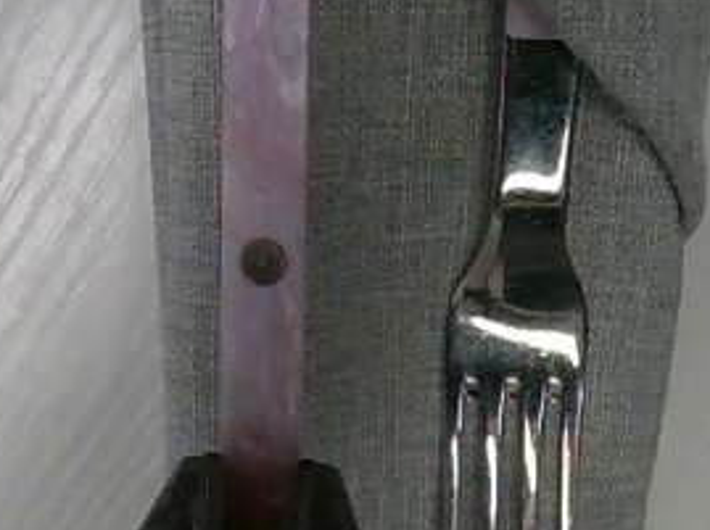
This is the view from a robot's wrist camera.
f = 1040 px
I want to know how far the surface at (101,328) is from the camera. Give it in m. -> 0.184 m
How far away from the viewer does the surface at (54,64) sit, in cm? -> 17.1 cm
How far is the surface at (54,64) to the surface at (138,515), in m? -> 0.086 m
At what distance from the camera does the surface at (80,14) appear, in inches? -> 6.6 in
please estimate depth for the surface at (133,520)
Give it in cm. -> 19.6 cm
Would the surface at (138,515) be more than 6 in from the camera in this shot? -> Yes
